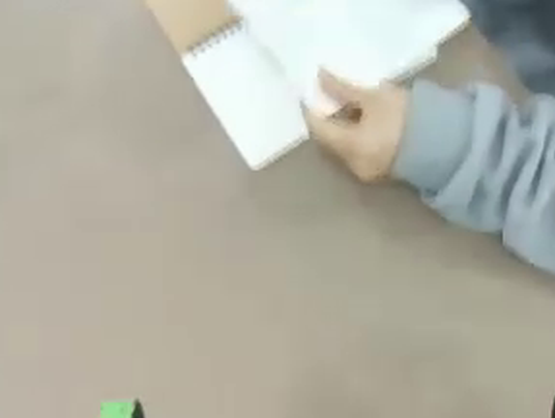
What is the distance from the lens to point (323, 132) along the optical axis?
56.8 cm

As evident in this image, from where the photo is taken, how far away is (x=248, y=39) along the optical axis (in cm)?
68.6

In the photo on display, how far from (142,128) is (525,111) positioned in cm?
35.7

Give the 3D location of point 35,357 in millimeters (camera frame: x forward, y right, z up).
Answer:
(624, -229, -133)

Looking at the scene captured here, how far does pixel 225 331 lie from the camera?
604 mm

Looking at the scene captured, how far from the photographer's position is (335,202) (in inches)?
24.55

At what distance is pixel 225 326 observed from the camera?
60.5 cm

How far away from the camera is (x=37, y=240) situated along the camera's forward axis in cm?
65.9

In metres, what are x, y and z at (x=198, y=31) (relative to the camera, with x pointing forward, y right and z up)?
(0.697, -0.083, 0.177)

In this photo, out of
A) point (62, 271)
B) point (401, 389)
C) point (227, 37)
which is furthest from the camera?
point (227, 37)

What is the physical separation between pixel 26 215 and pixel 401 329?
0.38 meters

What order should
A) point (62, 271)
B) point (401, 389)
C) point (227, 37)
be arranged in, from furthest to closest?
1. point (227, 37)
2. point (62, 271)
3. point (401, 389)

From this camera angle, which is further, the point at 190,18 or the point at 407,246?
the point at 190,18

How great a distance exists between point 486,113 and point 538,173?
0.06m

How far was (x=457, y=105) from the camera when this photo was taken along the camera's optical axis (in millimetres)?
540

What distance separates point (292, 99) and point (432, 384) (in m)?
0.29

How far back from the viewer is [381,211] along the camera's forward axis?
615mm

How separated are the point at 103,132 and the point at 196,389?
265 mm

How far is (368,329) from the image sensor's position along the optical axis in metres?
0.58

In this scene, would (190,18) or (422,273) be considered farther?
(190,18)

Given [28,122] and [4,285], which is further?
[28,122]

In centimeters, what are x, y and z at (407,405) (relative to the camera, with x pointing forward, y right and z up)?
(56.1, 10.4, -16.2)

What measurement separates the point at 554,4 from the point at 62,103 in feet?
1.75
